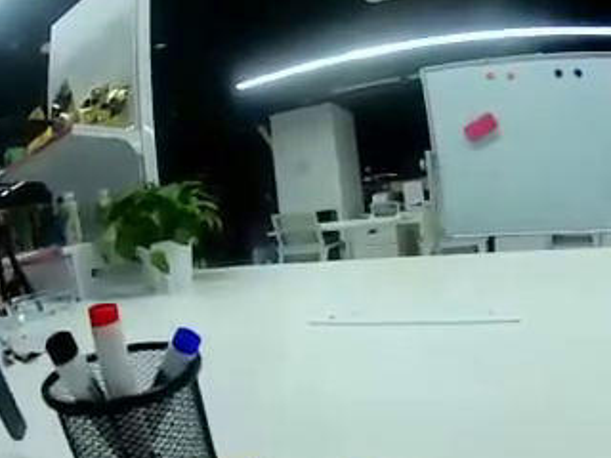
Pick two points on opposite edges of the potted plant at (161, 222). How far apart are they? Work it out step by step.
Physical size ≈ 26.5 cm
Edges: (134, 260), (190, 182)
Size in the image = √((190 - 134)² + (260 - 182)²) = 96 px
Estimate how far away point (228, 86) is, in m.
4.420
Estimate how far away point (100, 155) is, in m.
1.291
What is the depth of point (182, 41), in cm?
310.3
